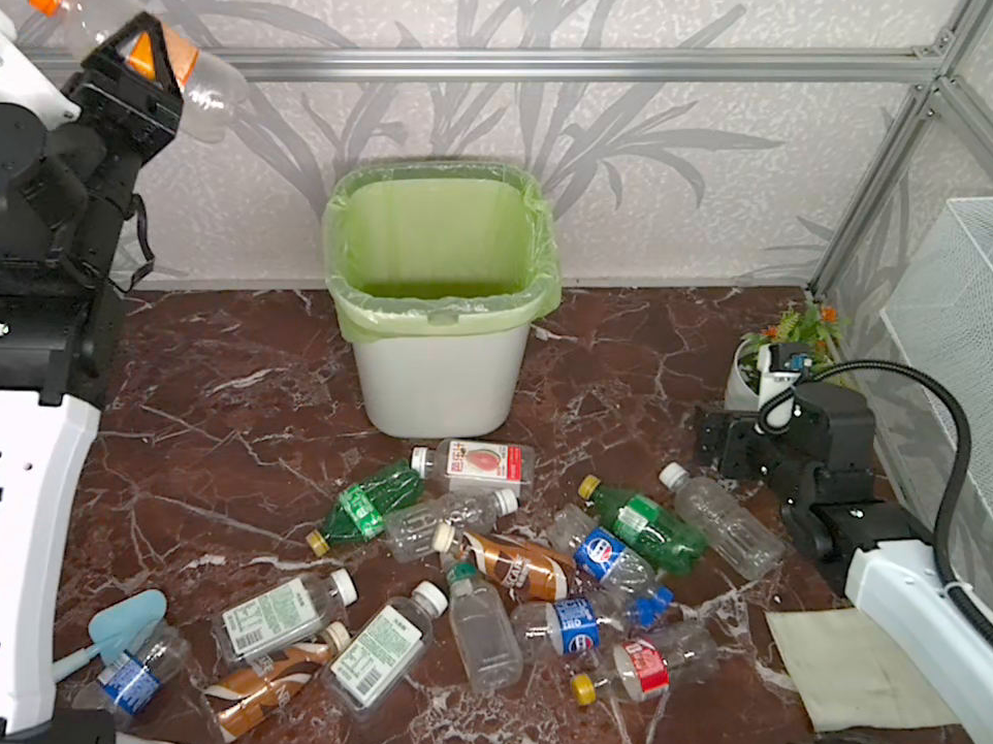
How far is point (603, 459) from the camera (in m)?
1.036
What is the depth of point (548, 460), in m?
1.034
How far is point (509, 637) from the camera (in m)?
0.829
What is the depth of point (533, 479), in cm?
98.8
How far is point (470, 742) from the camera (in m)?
0.806
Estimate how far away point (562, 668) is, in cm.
85.7
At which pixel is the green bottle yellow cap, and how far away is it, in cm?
(635, 518), 91.7 cm
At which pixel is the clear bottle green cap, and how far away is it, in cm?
(481, 618), 89.6 cm
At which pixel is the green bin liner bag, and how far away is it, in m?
(415, 249), 1.052 m
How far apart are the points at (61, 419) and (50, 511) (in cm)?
5.2
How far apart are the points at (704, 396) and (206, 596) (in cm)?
72.6
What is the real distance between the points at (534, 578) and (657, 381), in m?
0.400
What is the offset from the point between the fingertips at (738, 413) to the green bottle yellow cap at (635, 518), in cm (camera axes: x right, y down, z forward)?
-10.4, 13.1, 5.1
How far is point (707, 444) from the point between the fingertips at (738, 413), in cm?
10.0
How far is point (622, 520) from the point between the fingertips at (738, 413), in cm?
18.7
